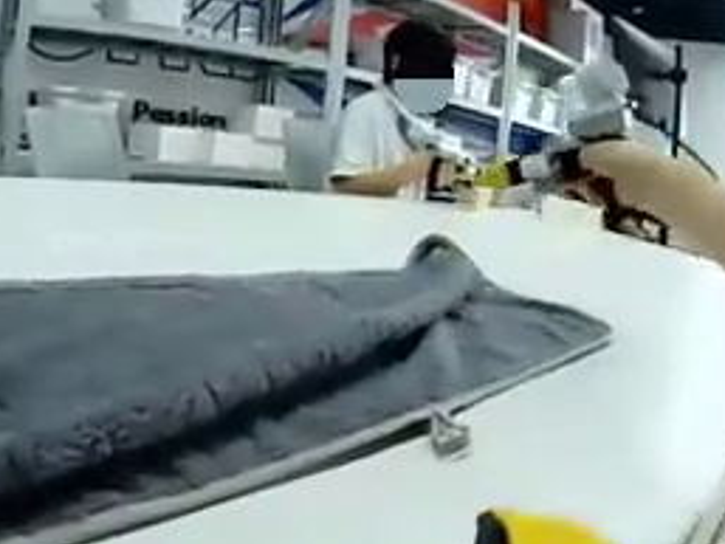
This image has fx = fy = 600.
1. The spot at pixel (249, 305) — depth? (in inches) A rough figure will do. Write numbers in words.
Eighteen inches.
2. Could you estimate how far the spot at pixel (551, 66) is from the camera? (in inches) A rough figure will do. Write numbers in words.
One hundred sixty-six inches.
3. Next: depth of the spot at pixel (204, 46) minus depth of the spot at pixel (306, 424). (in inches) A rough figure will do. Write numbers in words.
Seventy-seven inches.
